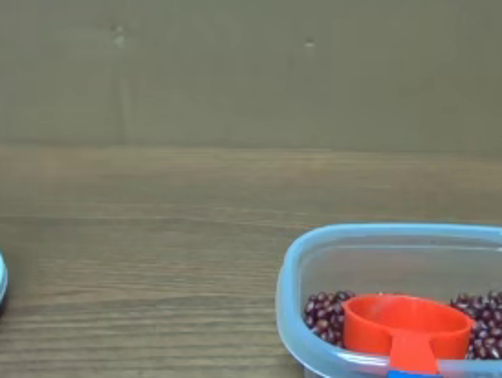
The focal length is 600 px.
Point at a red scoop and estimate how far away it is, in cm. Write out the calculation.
Pixel: (376, 331)
Opposite edges: (345, 321), (468, 345)
Size in pixels = sqrt((468 - 345)^2 + (345 - 321)^2) = 125 px
Actual size: about 5.9 cm
Distance from the camera = focal length * actual size / size in pixels = 600 * 5.9 / 125 = 28.3 cm
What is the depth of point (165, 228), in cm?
48.7
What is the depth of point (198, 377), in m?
0.34
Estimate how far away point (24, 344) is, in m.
0.36
